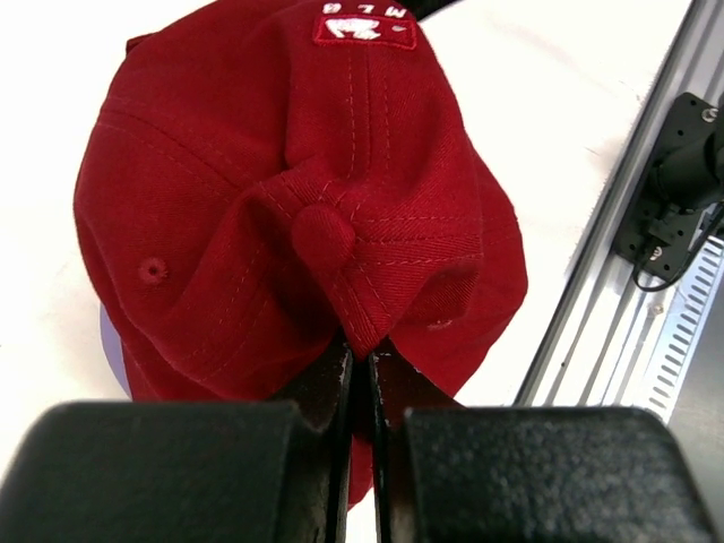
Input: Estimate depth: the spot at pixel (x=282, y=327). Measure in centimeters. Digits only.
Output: 13.1
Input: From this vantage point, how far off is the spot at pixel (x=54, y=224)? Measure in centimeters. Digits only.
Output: 37.0
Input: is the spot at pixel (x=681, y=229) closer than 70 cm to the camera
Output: yes
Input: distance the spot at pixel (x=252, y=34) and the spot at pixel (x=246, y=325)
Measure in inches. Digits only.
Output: 3.9
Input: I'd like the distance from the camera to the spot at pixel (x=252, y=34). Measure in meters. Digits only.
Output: 0.151
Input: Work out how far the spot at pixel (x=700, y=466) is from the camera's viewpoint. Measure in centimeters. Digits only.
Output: 41.3
